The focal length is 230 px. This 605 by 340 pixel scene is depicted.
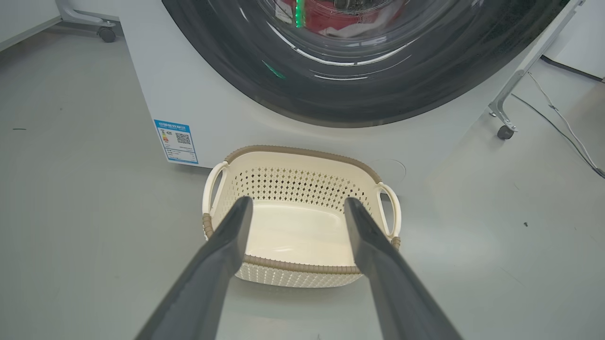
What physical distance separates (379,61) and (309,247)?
1.033 ft

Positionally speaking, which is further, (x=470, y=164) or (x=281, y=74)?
(x=470, y=164)

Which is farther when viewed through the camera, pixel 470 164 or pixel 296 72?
pixel 470 164

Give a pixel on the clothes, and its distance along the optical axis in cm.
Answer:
[331, 18], 29.0 cm

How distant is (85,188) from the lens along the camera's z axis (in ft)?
1.312

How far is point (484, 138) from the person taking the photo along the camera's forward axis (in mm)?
823

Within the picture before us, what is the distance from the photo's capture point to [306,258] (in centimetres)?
39.7

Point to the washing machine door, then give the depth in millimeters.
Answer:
[358,94], 294 millimeters

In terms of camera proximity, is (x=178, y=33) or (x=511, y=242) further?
(x=511, y=242)

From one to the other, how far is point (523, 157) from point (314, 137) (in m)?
0.863

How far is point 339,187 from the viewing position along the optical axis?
0.430 meters

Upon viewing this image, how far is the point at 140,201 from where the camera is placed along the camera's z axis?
406mm

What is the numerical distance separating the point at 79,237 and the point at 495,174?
0.996 meters

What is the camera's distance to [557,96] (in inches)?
52.06

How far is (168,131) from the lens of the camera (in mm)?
391

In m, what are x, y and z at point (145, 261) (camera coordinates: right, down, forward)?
(-0.242, 0.145, 0.346)

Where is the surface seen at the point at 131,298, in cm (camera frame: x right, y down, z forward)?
(-24.0, 18.3, 31.0)

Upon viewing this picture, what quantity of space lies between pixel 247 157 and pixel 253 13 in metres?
0.195

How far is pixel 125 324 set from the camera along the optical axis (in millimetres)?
289
